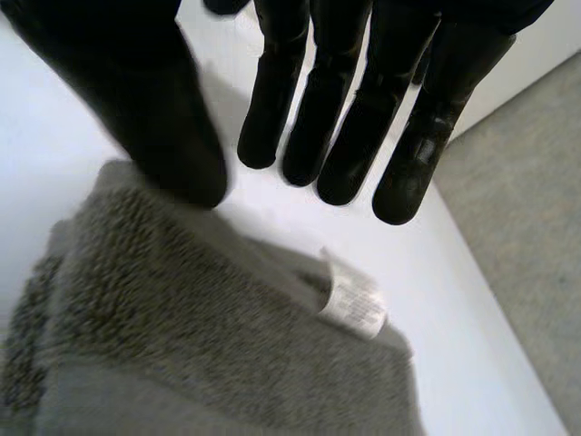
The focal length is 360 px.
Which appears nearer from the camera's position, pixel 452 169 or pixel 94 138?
pixel 94 138

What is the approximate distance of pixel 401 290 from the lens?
1.135ft

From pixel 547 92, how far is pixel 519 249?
316 mm

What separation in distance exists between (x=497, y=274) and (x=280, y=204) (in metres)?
0.52

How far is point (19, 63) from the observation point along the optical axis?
0.18 m

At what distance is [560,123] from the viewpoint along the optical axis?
0.64m

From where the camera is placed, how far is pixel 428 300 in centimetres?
38.1

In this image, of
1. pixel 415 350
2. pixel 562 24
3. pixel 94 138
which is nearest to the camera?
pixel 94 138

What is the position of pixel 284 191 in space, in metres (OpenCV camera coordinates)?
(-0.002, -0.019, 0.291)

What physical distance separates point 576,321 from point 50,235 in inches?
25.72

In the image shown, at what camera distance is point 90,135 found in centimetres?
18.4

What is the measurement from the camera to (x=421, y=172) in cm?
11.3

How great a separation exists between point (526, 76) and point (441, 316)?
57.3cm

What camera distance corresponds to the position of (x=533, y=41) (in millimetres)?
673

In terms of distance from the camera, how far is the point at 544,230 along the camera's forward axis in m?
0.59

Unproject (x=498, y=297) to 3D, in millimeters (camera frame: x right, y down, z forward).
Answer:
(359, 140, 603)

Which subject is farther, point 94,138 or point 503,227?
point 503,227
